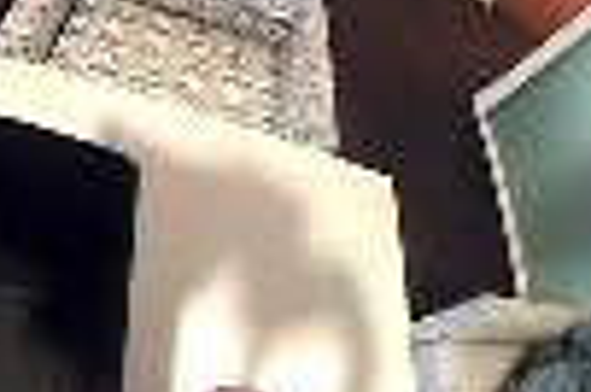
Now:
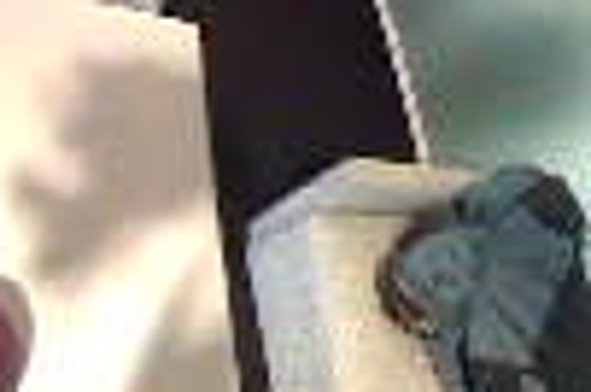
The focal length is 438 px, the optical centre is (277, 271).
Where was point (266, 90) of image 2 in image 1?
hidden
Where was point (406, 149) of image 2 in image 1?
[506, 281]
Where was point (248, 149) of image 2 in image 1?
hidden
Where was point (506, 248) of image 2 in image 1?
out of view
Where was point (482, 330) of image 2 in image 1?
out of view
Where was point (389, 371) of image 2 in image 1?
out of view
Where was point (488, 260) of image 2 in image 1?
out of view
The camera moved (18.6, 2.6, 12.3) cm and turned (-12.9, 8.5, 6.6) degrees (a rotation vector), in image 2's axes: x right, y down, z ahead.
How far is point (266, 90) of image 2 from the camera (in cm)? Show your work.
Match in image 1: hidden, so can't triangulate
Depth ≈ 171.9 cm
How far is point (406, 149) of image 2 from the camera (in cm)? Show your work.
Match in image 1: (506, 281)
Lens distortion: too large to triangulate
Depth ≈ 214.4 cm
